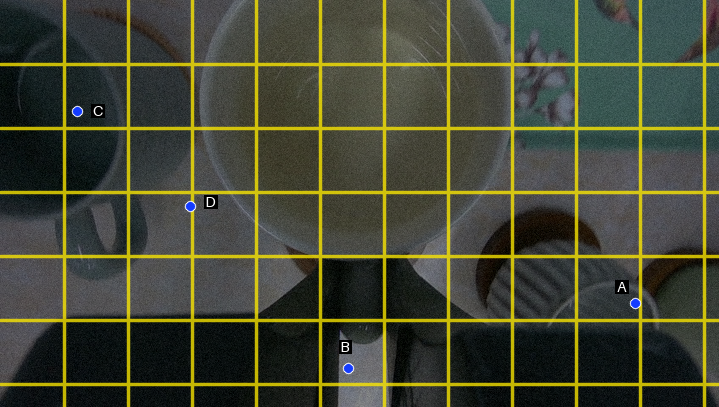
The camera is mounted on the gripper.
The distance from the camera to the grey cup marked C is 8.8 inches.
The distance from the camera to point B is 12.1 inches.
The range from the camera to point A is 9.3 inches.
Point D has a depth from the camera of 10.1 inches.
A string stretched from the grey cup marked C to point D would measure 3.4 inches.
